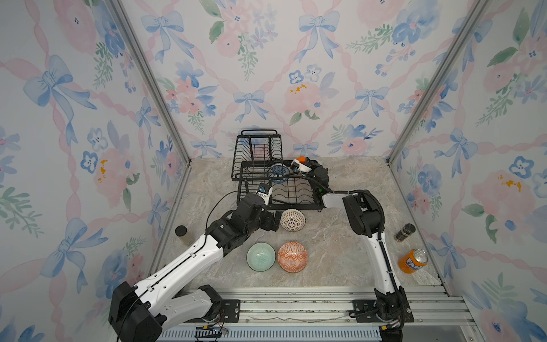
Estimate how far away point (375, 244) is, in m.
0.655
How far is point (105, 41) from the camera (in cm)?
67.3
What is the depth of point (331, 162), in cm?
123.3
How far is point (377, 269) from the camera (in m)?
0.663
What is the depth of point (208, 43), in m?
0.812
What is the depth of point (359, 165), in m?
1.218
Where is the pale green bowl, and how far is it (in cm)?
(260, 257), 86.6 cm
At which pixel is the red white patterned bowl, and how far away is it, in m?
(292, 257), 0.857 m
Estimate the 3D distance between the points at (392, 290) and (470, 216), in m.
0.399
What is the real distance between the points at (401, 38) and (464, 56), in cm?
23.6
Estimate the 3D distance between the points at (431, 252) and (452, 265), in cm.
11.6
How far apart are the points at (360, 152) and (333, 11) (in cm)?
71.4
